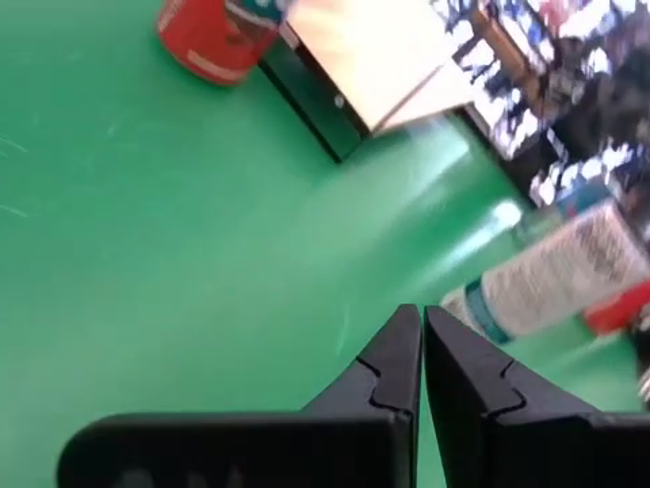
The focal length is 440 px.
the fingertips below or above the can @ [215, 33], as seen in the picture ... below
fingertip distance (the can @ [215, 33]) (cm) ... 26.8
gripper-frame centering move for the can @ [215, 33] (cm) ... 12.0 to the left, then 9.1 up
